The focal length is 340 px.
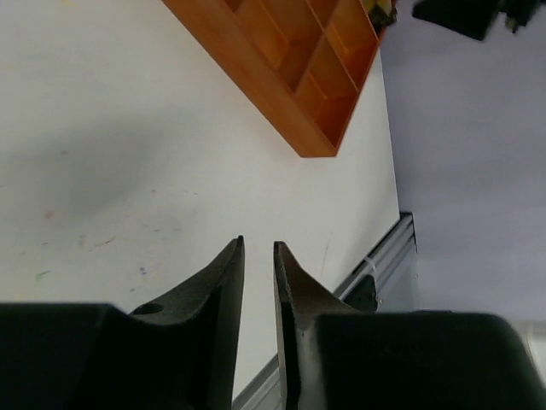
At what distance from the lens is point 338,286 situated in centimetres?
48.4

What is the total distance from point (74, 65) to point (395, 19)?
1.222ft

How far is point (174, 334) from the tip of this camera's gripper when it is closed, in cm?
10.5

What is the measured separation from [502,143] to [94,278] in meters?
0.562

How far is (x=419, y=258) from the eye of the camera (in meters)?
0.687

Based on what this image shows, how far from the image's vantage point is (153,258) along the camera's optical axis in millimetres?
269

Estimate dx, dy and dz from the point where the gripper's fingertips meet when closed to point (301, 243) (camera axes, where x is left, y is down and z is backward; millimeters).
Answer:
(-43, 27, -262)

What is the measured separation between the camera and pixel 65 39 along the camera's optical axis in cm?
21.3

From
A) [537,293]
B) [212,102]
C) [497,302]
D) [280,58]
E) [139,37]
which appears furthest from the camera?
[497,302]

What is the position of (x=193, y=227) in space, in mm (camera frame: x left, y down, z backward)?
(69, 18, -295)

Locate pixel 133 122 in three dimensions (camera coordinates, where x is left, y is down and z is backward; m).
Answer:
(0.104, -0.064, -0.250)

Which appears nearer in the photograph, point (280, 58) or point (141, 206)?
point (141, 206)

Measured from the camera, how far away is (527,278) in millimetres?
565

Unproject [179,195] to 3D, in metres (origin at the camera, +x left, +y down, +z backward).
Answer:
(0.078, -0.010, -0.283)

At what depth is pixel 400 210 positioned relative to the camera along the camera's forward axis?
2.187 feet

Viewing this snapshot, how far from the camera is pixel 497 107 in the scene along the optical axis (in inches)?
18.95

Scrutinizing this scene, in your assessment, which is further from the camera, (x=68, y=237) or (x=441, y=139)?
(x=441, y=139)

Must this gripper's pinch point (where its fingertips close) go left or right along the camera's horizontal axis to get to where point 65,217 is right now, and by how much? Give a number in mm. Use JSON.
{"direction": "left", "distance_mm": 132}

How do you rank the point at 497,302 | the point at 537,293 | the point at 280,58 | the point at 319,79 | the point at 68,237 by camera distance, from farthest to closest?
the point at 497,302
the point at 537,293
the point at 319,79
the point at 280,58
the point at 68,237

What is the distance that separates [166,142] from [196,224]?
75 millimetres

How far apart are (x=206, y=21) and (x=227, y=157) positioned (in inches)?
4.50

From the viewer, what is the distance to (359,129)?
0.492 m

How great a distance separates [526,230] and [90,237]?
24.29 inches

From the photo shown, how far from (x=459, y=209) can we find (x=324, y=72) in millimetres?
376

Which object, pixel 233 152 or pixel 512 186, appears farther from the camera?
pixel 512 186

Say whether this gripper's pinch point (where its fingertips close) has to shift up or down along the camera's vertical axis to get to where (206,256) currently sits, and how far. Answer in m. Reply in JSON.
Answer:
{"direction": "down", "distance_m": 0.028}

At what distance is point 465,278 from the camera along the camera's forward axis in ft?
2.102
